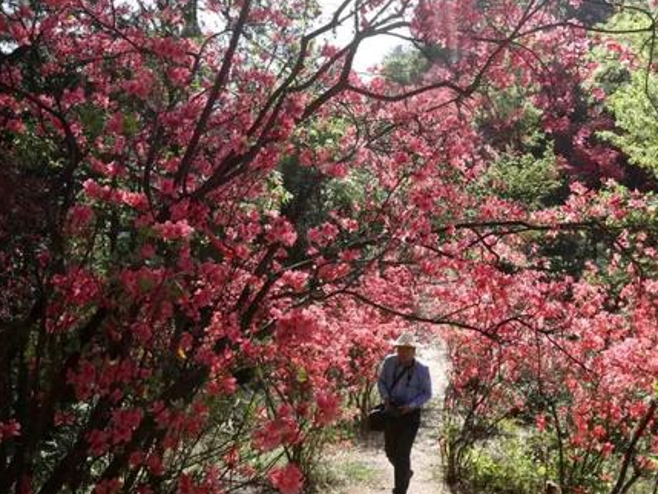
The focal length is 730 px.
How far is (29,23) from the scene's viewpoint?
14.5ft

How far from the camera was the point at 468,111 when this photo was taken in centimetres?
479

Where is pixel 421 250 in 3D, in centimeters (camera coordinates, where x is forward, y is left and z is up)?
(467, -59, -2)

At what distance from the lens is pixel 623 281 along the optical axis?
10075 mm

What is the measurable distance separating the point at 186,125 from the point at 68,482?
1.77 meters

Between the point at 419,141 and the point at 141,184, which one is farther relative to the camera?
the point at 419,141

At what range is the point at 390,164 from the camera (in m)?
4.87

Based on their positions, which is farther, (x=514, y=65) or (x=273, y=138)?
(x=514, y=65)

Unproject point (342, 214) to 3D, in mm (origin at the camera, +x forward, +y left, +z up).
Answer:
(9593, -185, 439)

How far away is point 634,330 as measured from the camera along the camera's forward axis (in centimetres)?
585

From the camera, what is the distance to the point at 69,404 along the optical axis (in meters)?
5.14

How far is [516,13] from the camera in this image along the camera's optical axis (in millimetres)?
4179

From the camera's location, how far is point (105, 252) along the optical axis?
13.2 ft

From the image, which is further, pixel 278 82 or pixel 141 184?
pixel 278 82

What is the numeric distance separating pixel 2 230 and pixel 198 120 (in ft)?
3.41

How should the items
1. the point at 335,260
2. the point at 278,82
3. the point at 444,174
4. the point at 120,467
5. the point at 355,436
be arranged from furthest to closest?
the point at 355,436 > the point at 444,174 > the point at 278,82 > the point at 335,260 > the point at 120,467

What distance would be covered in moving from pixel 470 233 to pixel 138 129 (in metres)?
2.61

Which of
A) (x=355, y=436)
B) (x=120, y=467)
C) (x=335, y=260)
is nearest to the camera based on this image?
(x=120, y=467)

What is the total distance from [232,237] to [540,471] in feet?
13.2

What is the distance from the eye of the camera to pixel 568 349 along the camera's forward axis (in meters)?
5.75

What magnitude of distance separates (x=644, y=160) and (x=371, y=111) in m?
13.8

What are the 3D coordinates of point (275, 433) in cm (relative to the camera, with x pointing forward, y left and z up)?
(284, 20, -72)

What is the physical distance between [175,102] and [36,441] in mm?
1742
